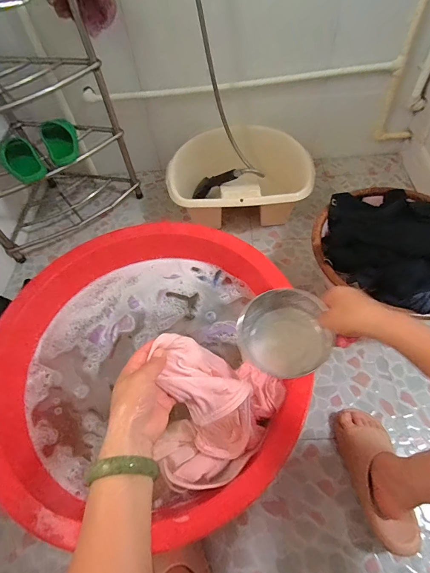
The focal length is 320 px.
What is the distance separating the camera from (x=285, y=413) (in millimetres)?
617

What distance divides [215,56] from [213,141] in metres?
0.225

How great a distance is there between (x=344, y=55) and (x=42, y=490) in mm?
1293

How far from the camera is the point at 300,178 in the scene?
1.066m

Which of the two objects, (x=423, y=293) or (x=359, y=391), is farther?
(x=359, y=391)

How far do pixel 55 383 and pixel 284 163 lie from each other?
93.6cm

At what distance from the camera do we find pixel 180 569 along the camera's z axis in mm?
538

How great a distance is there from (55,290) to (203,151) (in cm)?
62.3

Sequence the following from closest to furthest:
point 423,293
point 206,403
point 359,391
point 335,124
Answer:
1. point 206,403
2. point 423,293
3. point 359,391
4. point 335,124

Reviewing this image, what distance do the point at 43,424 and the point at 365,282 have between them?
77.0 centimetres

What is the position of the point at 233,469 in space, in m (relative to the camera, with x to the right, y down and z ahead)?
(0.035, 0.347, 0.611)

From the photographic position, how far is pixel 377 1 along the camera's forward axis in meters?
0.825

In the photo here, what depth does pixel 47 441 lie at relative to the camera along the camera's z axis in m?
0.673

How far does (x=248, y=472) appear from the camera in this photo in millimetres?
556

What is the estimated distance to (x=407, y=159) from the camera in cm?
112.8

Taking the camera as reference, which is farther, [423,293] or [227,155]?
[227,155]

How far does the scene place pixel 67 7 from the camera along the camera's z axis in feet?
2.491

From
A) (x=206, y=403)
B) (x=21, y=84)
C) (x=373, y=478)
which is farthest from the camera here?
(x=21, y=84)

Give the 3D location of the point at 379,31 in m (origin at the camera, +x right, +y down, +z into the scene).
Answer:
(0.449, -0.695, 0.880)

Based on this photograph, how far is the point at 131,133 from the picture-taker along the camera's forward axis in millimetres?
1123

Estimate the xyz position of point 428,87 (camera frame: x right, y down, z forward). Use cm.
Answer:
(64.1, -59.8, 97.1)

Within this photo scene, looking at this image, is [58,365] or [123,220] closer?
[58,365]

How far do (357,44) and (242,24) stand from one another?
0.332 metres
